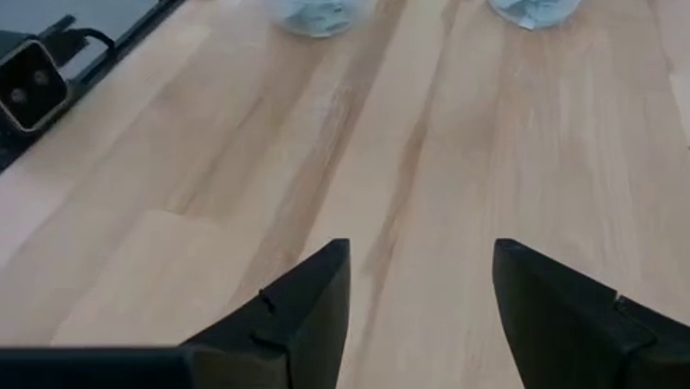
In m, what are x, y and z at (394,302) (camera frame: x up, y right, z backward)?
(-0.055, 0.026, -0.227)

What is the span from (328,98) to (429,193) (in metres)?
0.104

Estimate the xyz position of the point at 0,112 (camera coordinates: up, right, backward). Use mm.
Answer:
(46, -193, -262)

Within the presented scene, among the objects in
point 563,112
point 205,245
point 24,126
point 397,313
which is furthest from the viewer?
point 563,112

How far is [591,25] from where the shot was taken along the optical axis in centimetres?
39.3

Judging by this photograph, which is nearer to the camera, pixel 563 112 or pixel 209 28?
pixel 563 112

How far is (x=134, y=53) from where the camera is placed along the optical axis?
1.126 feet

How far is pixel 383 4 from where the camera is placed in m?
0.400

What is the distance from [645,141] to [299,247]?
10.01 inches

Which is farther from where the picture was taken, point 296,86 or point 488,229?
point 296,86

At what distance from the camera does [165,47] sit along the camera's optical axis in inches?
13.71

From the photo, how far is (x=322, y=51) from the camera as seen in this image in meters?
0.353

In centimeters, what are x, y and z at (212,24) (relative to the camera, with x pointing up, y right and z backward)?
(14.0, -10.9, -37.0)

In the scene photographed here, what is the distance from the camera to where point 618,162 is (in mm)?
289

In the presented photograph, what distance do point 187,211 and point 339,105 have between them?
0.125 metres

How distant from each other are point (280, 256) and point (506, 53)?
0.256m

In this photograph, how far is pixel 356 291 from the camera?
0.231 meters

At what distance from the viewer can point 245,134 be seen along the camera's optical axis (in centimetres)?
29.6

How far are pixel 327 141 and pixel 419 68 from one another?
0.107 metres

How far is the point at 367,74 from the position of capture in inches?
13.29

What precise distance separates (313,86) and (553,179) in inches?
7.04

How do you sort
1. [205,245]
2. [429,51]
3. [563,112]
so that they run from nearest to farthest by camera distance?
[205,245] < [563,112] < [429,51]

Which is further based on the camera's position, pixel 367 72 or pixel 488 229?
pixel 367 72
